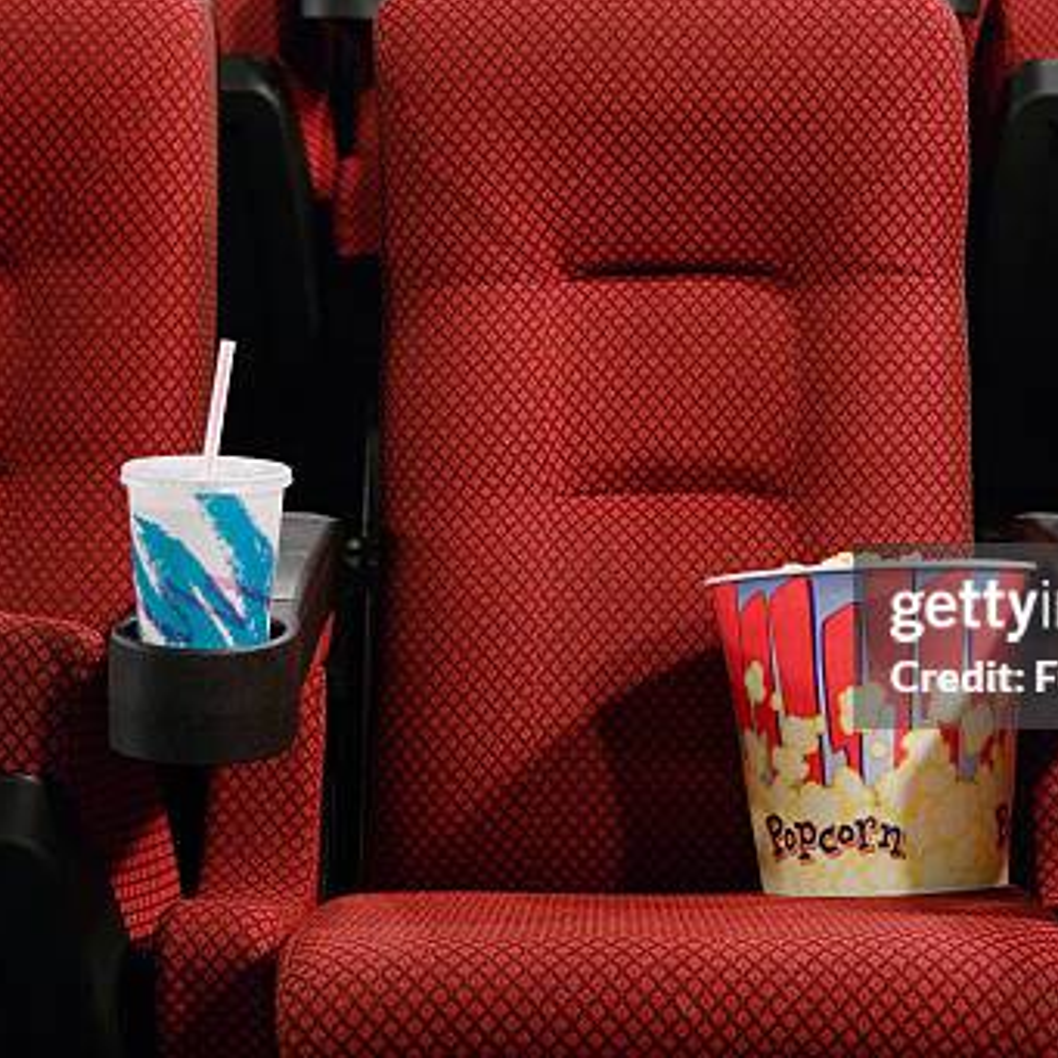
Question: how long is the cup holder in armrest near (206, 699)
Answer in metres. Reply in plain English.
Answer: Around 0.11 metres, longest side.

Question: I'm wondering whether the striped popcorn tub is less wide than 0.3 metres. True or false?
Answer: true

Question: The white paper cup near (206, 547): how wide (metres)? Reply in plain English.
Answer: Approximately 0.11 metres.

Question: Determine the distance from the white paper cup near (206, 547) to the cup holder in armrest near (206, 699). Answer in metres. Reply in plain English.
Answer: ~0.09 metres

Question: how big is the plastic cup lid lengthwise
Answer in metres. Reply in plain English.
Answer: My estimate is 0.10 metres.

